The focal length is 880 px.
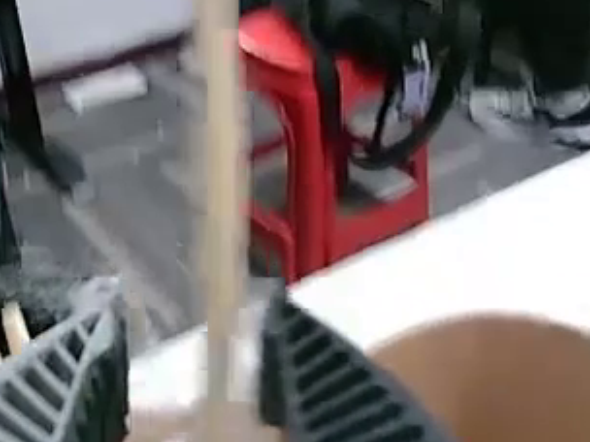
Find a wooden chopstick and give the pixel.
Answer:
[216,134]

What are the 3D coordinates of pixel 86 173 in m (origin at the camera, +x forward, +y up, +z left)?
(1.769, 0.095, 0.424)

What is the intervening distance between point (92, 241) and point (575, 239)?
1.275 m

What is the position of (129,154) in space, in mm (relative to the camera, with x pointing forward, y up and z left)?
(1817, 138, 344)

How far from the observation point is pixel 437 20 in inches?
43.74

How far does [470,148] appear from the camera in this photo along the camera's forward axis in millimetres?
1764

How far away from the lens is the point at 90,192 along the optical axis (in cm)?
172.0

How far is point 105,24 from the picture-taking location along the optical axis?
209.4cm

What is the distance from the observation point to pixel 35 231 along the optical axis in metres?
1.632

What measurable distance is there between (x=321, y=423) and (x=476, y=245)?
1.172 ft

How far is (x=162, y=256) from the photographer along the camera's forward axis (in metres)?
1.591

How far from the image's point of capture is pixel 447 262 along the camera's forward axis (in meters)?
0.438

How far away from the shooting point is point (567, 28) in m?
1.643
